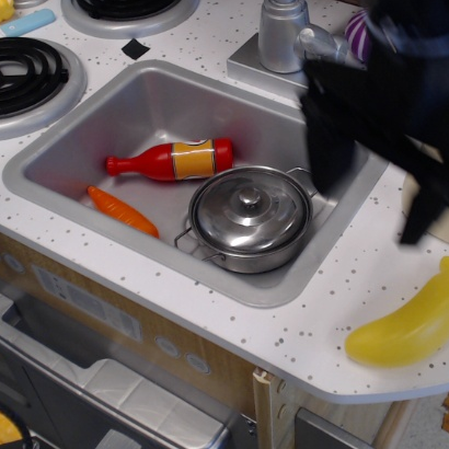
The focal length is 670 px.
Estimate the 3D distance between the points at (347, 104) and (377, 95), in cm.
2.0
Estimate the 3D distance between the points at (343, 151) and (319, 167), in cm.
1.8
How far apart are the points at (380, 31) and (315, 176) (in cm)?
10.2
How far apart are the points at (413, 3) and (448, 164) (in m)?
0.079
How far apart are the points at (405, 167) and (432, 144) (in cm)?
2.6
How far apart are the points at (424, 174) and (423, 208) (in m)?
0.016
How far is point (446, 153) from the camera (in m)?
0.286
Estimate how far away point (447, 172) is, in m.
0.296
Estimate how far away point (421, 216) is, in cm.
31.0
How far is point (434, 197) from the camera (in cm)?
29.7
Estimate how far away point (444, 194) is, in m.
0.294
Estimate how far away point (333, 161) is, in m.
0.343
